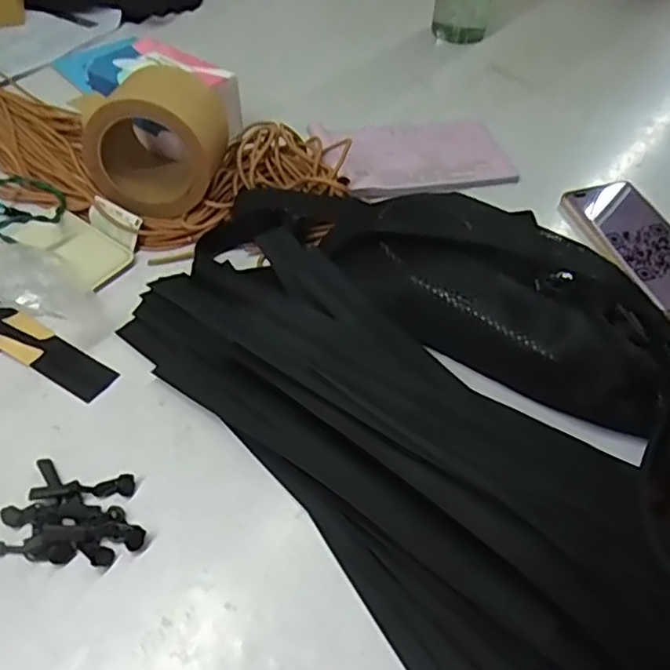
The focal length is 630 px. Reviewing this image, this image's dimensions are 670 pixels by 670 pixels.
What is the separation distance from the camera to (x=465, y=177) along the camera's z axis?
24.13 inches

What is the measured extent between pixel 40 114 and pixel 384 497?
54.2 cm

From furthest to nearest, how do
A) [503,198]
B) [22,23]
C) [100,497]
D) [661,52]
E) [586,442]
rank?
[661,52] → [22,23] → [503,198] → [586,442] → [100,497]

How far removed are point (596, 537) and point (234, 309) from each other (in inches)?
11.46

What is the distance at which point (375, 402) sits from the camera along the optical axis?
430mm

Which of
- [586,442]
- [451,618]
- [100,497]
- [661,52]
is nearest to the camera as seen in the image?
[451,618]

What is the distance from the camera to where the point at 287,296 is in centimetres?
48.3

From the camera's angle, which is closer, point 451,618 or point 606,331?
point 451,618

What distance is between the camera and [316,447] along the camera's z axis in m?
0.403

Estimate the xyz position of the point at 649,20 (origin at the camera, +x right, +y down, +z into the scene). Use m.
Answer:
(0.453, -0.453, 0.903)

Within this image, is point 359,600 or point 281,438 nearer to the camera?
point 359,600

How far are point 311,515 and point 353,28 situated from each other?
0.669 m

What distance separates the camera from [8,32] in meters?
0.768

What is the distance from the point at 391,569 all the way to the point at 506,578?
2.56 inches

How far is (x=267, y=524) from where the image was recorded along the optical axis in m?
0.388

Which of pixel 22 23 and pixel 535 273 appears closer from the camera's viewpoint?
pixel 535 273

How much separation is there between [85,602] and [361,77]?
67.7 centimetres

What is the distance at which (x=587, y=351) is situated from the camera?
0.418 meters

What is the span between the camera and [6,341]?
459mm

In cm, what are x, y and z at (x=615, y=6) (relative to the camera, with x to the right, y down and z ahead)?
(40.8, -47.8, 91.4)

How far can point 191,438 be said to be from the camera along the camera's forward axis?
1.382ft

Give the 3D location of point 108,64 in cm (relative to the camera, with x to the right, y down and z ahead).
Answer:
(-21.4, -25.6, 59.4)

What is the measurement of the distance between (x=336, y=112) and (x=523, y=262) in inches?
18.02
